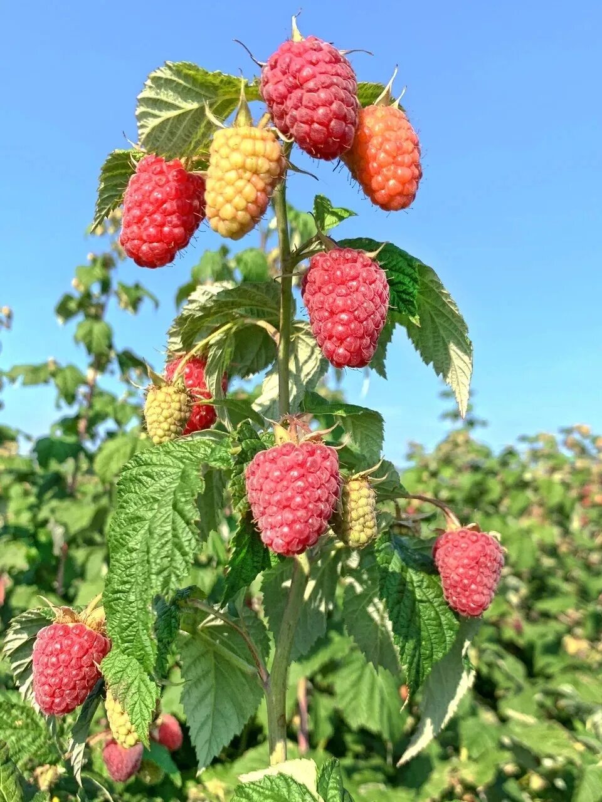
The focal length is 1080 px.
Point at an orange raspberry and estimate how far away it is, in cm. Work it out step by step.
Position in the image: (241, 178)
Endpoints: (227, 237), (254, 126)
Size in the image = sqrt((254 - 227)**2 + (237 - 126)**2) = 114 px
Real size ~ 2.6 cm
Distance = focal length * real size / size in the image = 1080 * 2.6 / 114 = 24.6 cm
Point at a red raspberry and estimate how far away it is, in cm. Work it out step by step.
Position in the image: (312, 95)
Endpoints: (290, 41), (336, 158)
Size in the image = sqrt((336 - 290)**2 + (158 - 41)**2) = 126 px
Real size ~ 2.9 cm
Distance = focal length * real size / size in the image = 1080 * 2.9 / 126 = 24.9 cm
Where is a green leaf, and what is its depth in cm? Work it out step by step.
Position in the image: (151, 537)
Endpoints: (125, 653), (177, 441)
Size in the image = sqrt((177 - 125)**2 + (653 - 441)**2) = 218 px
Real size ~ 4.9 cm
Distance = focal length * real size / size in the image = 1080 * 4.9 / 218 = 24.3 cm
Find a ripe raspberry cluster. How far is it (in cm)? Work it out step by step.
Position in the image: (346, 305)
Endpoints: (340, 248), (352, 366)
Size in the image = sqrt((352 - 340)**2 + (366 - 248)**2) = 119 px
Real size ~ 2.9 cm
Distance = focal length * real size / size in the image = 1080 * 2.9 / 119 = 26.3 cm
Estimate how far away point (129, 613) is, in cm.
23.8
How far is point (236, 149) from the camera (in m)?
0.248
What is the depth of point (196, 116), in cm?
27.2
